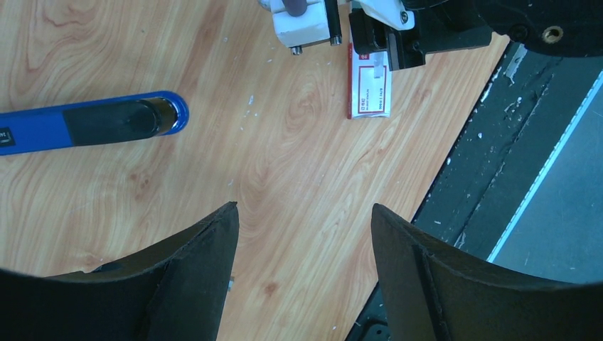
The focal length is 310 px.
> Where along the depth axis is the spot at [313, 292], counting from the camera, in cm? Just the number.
34.4
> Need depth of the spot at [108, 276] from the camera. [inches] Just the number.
2.4
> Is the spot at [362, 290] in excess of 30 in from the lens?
No
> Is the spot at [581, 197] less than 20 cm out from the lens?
No
